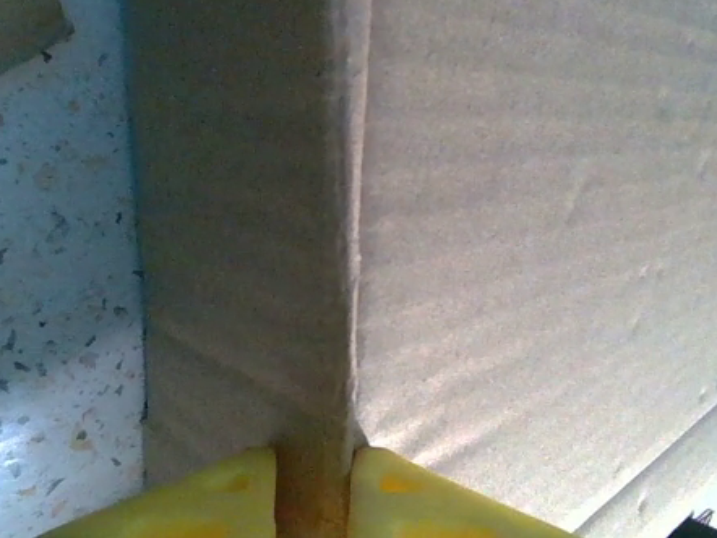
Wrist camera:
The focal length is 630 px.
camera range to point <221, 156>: 3.6 inches.
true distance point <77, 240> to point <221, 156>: 1.2 inches.
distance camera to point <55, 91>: 3.7 inches.
